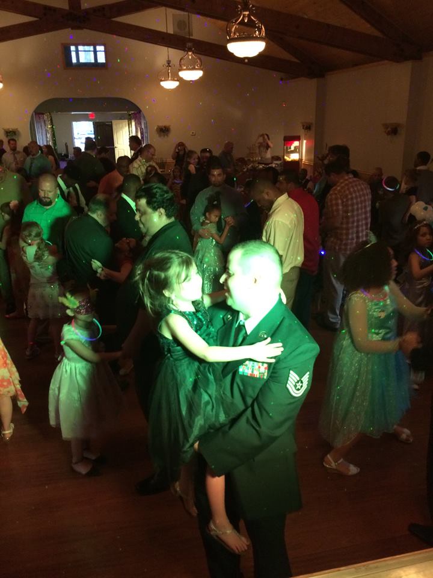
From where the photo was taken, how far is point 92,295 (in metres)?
2.68

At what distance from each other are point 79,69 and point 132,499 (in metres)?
12.2

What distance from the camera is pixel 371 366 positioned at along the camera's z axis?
7.84 ft

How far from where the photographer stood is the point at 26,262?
368cm

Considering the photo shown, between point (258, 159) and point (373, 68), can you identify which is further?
point (258, 159)

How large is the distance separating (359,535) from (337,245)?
2.73m

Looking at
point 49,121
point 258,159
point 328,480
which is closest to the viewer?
point 328,480

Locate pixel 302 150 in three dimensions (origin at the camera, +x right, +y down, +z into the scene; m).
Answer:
(2.34, -3.76, 12.78)

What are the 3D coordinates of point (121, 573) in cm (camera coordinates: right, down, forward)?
(-41, 123, 203)

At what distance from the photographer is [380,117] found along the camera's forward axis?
29.5 feet

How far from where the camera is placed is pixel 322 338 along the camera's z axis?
4387mm

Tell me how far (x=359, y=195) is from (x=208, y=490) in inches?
131

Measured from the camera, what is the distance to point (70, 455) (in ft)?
9.25

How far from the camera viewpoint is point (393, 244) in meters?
4.85

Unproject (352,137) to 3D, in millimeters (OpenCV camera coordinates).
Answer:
(2970, -3298, 10219)

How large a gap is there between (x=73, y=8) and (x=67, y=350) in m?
9.37

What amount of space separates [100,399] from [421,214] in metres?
3.49

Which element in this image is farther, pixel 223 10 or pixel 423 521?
pixel 223 10

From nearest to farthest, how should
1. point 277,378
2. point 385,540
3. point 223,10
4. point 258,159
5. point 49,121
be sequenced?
point 277,378, point 385,540, point 223,10, point 258,159, point 49,121

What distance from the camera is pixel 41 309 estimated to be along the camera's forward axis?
12.3ft

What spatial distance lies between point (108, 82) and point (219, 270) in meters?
9.92

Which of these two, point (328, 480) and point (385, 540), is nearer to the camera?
point (385, 540)

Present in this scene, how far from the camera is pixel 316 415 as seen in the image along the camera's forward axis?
3166 mm
